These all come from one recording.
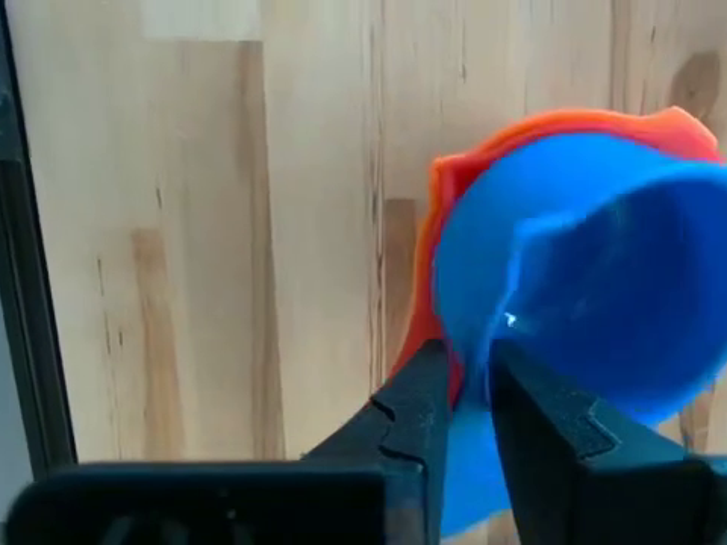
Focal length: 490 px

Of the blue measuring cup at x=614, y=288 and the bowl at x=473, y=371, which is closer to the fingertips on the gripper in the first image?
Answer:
bowl
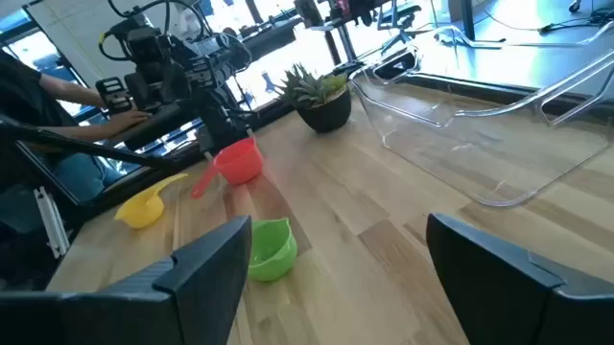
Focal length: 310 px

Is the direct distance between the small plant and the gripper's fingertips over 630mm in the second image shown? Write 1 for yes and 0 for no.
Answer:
0
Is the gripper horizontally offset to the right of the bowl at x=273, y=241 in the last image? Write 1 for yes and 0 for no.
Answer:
1
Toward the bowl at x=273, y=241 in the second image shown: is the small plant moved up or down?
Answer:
down
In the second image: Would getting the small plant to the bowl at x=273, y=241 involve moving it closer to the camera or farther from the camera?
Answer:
closer
